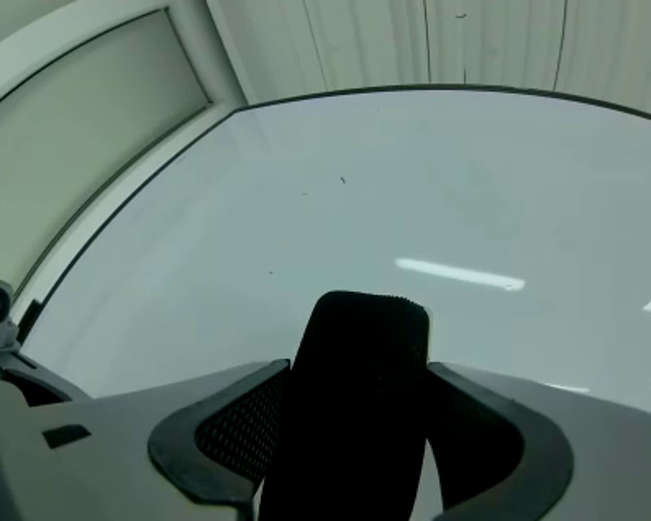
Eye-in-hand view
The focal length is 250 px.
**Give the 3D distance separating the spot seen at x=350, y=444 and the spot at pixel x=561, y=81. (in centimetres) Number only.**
179.2

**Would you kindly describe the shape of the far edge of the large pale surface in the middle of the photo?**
It looks like a long, gentle curve.

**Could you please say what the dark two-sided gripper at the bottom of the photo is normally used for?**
Grasping and holding objects

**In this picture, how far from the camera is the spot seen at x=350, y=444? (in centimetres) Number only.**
9.5

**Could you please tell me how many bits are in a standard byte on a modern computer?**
Eight bits

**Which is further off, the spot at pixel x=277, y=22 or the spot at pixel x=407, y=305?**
spot at pixel x=277, y=22

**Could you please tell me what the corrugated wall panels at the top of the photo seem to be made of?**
Painted metal or plastic

